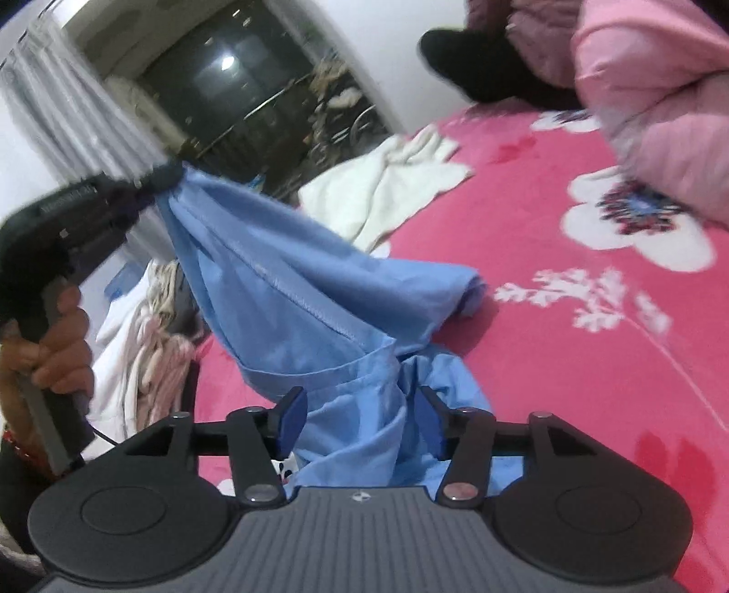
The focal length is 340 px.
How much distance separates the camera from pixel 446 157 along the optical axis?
677 mm

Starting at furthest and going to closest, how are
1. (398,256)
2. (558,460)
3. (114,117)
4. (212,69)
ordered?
(212,69)
(114,117)
(398,256)
(558,460)

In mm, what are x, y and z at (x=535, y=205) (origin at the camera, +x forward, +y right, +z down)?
(397, 234, -133)

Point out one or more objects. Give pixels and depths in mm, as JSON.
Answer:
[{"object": "pink flowered bedspread", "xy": [569, 319], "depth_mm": 256}]

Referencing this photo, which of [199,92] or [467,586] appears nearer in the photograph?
[467,586]

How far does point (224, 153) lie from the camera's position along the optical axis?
10.104 ft

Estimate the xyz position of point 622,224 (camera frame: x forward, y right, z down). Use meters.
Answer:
(0.284, 0.290, -0.090)

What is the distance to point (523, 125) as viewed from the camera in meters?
0.60

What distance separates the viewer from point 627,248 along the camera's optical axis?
261 mm

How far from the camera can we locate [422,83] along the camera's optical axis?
63.80 inches

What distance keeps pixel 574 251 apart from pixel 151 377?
617 mm

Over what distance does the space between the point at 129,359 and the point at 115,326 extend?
26.7cm

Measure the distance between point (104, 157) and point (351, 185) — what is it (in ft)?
5.28

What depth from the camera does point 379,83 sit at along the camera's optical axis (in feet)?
5.38

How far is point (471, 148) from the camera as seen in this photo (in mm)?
656

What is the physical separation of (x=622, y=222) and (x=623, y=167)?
78 mm

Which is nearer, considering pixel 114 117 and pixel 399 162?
pixel 399 162

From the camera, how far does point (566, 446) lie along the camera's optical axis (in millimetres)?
68
